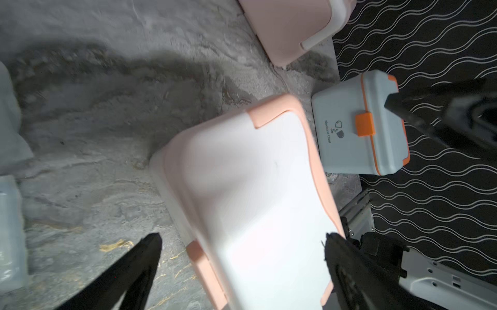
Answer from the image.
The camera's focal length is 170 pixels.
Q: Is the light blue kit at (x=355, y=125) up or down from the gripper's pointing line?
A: down
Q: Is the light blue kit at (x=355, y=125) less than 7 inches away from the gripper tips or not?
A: no
